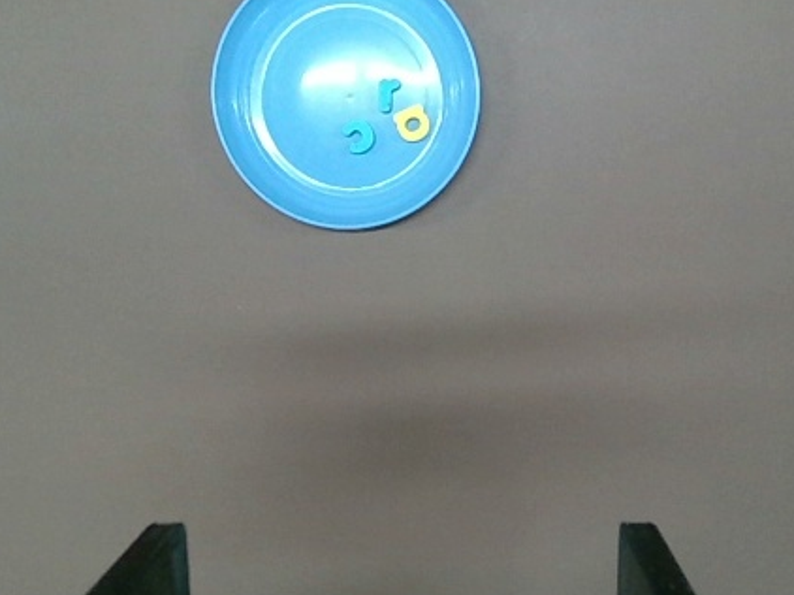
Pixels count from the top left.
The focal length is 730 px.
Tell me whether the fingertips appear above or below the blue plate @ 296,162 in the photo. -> below
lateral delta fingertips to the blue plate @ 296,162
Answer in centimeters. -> left 10.9cm
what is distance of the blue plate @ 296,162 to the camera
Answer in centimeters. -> 55.6cm
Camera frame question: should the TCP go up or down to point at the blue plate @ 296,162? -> up
